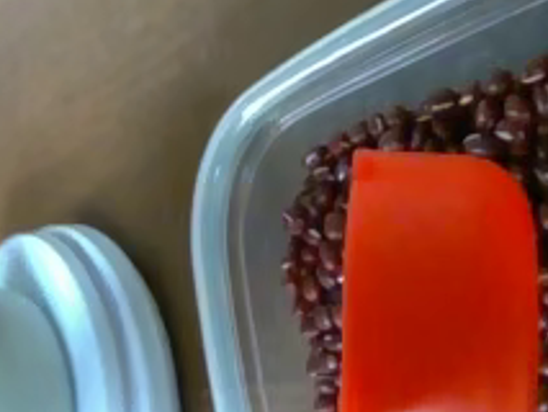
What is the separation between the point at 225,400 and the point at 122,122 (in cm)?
22.2

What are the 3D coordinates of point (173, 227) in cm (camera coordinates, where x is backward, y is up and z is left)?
(-37.6, -1.0, 4.3)

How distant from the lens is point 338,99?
0.653ft

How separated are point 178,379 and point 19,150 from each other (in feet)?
0.645

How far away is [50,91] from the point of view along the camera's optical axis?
0.469 m

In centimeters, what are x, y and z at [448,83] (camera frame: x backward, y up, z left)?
(-19.0, 2.8, -4.0)

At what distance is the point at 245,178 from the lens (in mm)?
220

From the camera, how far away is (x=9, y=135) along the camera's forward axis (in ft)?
1.682

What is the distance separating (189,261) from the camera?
0.367m

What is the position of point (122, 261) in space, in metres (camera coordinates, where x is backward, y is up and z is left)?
(-0.378, -0.025, 0.066)

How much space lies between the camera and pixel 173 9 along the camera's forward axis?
375 millimetres

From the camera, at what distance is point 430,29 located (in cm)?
17.2

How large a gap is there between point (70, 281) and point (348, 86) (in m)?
0.208

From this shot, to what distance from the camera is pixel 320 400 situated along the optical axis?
8.64 inches

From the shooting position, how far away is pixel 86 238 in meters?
0.389
